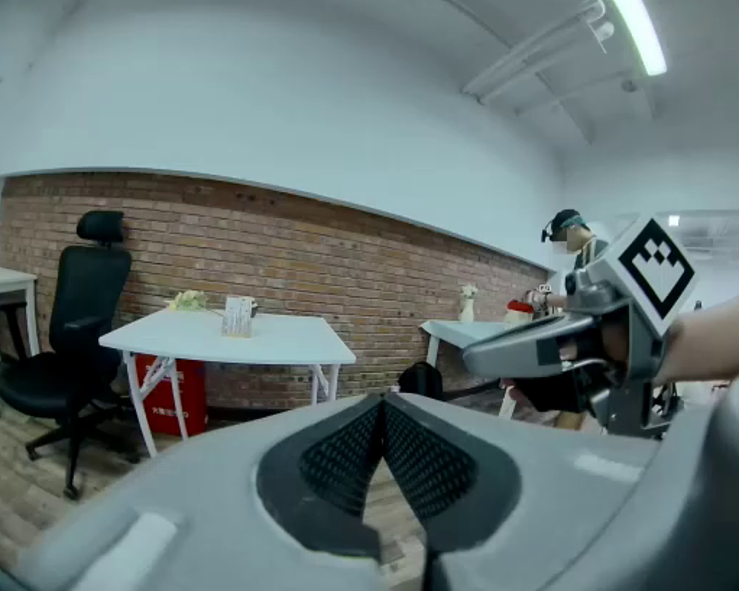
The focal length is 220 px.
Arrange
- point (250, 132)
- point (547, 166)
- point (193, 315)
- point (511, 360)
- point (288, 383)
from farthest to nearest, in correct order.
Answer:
point (547, 166)
point (288, 383)
point (250, 132)
point (193, 315)
point (511, 360)

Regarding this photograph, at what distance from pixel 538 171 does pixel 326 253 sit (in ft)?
8.127

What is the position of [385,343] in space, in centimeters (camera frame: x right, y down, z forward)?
(10.9, 33.4, 150.3)

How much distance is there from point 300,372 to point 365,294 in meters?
0.651

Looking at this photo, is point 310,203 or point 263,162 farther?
point 310,203

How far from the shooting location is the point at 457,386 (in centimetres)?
180.3

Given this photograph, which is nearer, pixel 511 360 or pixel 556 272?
pixel 511 360

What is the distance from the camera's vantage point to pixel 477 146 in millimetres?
1473

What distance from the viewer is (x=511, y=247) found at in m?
1.714

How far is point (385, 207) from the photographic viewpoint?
1256 millimetres

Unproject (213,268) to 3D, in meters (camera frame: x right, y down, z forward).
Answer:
(-0.866, -0.145, 1.078)

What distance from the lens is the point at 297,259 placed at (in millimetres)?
1239

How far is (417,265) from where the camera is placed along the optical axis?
4.999ft

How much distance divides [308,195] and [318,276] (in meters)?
0.470

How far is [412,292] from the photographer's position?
1535 millimetres

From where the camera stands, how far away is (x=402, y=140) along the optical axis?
4.075 ft

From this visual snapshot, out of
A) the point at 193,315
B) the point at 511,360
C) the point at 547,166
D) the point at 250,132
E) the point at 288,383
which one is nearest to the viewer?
the point at 511,360

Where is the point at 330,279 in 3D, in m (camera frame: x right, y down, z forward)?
(-0.238, -0.096, 1.321)

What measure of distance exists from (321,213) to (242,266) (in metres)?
0.552

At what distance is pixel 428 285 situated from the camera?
157.5cm

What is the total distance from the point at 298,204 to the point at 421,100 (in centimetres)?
120.5

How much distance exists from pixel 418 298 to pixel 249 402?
4.390ft

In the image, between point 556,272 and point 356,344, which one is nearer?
point 356,344
